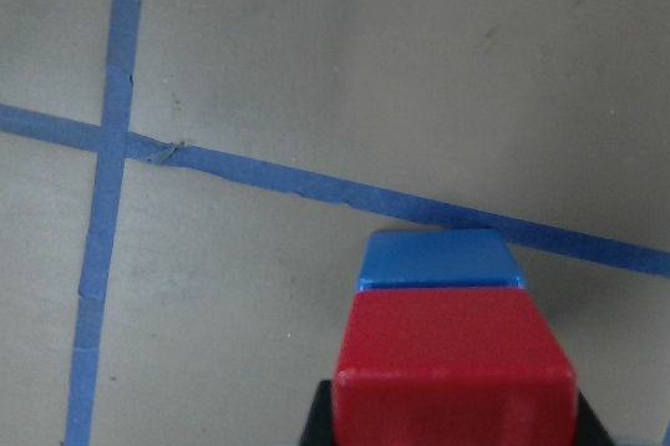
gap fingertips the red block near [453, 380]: 4.1 cm
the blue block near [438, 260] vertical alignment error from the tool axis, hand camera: up 3.7 cm
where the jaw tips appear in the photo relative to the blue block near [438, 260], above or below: below
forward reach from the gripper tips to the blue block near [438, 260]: 2.4 cm
